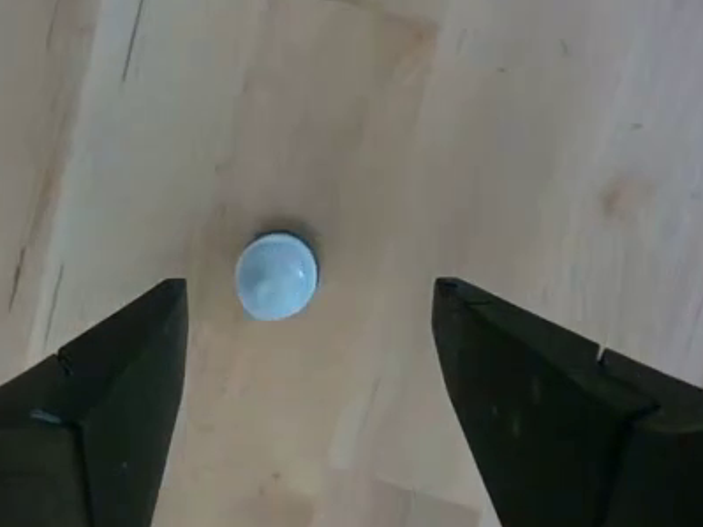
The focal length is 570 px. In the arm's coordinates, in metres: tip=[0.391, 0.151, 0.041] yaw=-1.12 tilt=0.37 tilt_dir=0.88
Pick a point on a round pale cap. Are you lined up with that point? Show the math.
Round pale cap: pixel (277, 279)
Going straight down, the gripper lands at: (334, 280)
Gap right in the picture ≈ -0.010 m
Gap up in the picture ≈ 0.005 m
Picture right, in the arm's axes = (cos(yaw), sin(yaw)) = (cos(-1.12), sin(-1.12)) = (0.436, -0.900)
Picture up, in the arm's axes = (-sin(yaw), cos(yaw)) = (0.900, 0.436)
Move = gap right · picture right + gap up · picture up = -0.010 · (0.436, -0.900) + 0.005 · (0.900, 0.436) = (0.000, 0.011) m
Target = tip + move = (0.391, 0.151) + (0.000, 0.011) = (0.391, 0.162) m
Distance to move = √(0.000² + 0.011²) = 0.011 m
Lined up (within 0.02 m)? 0.011 < 0.02, so yes
